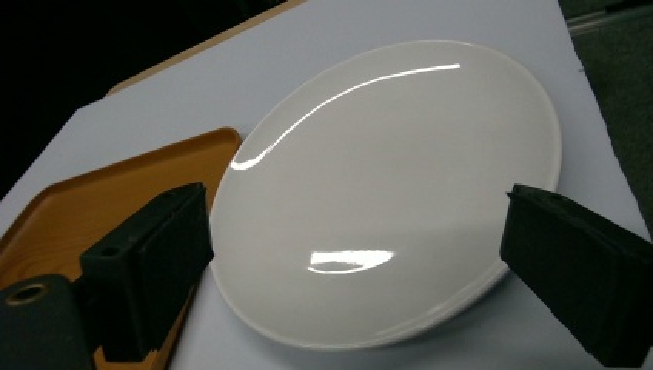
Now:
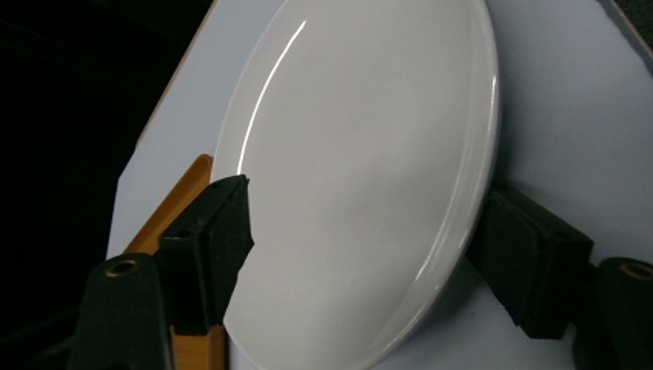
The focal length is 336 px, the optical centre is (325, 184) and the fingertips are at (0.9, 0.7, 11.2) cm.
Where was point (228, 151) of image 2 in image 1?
[258, 140]
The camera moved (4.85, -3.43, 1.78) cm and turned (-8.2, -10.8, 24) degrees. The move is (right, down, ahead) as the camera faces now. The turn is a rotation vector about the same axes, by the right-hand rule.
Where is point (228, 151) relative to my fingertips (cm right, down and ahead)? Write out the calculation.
In image 1: (258, 140)
Lens distortion: small
Corrected for the turn = (258, 140) rotated by (8.2, 10.8, -24) degrees = (298, 111)
Disparity in x = 298 - 228 = 70 px
Pixels from centre = 298 - 325 = -27 px
Depth = (focal length × move right - pixels from centre × move ahead) / disparity = (336 × 4.85 - (-27) × 1.78) / 70 = (1629.6 - (-48.06)) / 70 = 1677.66 / 70 = 24.0 cm
Right of the camera = (x - centre x) × depth / focal length = (228 - 325) × 24.0 / 336 = -6.9 cm
Down from the camera = (y - centre y) × depth / focal length = (151 - 184) × 24.0 / 336 = -2.4 cm
Offset = (right, down, depth) - fingertips = (-6.9, -2.4, 24.0) - (0.9, 0.7, 11.2) = (-7.8, -3.1, 12.8) cm
Between the fingers? no
